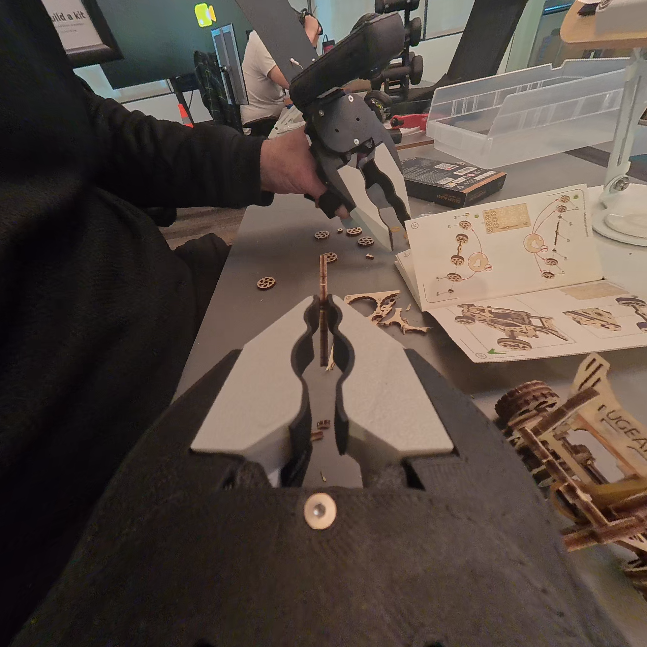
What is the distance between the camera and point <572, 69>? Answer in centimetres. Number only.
53.6
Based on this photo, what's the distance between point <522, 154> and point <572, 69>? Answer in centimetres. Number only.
27.3
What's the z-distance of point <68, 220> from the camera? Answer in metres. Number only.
0.192
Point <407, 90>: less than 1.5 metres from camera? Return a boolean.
true
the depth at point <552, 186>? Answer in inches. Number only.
15.4
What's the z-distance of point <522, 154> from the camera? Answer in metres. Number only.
0.462
